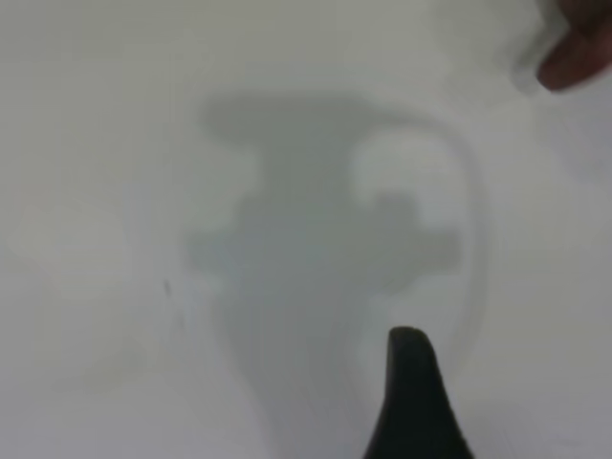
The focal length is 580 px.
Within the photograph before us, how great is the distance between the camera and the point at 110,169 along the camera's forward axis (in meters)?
0.365

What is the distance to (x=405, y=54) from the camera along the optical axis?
34.4 cm

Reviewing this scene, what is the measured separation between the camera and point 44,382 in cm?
39.1

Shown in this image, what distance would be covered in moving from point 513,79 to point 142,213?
23.7 cm

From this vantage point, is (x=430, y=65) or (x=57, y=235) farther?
(x=57, y=235)

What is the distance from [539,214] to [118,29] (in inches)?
10.83

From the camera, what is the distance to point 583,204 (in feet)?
1.150

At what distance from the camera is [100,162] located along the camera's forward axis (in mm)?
365

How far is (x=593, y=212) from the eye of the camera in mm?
351

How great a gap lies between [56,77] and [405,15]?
212mm

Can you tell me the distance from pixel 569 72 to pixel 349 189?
13.4cm

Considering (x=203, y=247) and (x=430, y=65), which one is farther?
(x=203, y=247)

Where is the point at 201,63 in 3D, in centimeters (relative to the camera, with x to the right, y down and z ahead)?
(-6.7, -10.4, 35.2)

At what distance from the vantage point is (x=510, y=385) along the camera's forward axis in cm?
37.1

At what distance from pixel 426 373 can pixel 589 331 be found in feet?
0.988

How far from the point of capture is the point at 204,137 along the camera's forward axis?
359mm

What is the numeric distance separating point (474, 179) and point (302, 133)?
0.107 m

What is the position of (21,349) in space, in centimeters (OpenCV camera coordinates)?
(-19.1, 7.4, 38.8)

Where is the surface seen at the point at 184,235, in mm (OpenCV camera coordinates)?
(-81, -1, 369)

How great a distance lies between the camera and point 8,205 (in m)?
0.373
